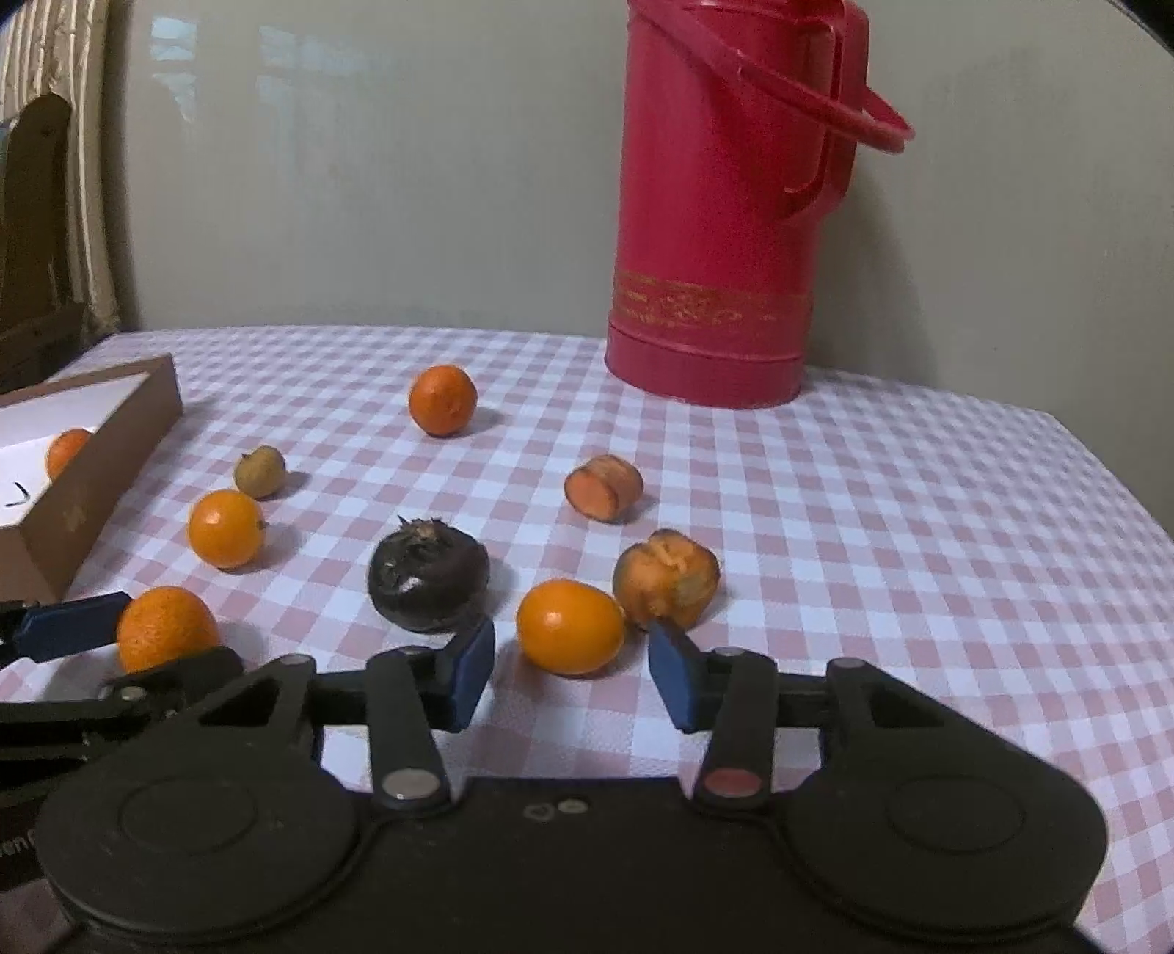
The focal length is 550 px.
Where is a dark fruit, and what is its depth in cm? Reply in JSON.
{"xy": [428, 580], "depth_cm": 17.1}
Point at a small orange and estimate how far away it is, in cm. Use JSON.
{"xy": [571, 624], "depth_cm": 15.6}
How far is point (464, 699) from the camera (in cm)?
10.3
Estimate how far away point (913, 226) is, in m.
0.37
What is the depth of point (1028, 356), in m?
0.40
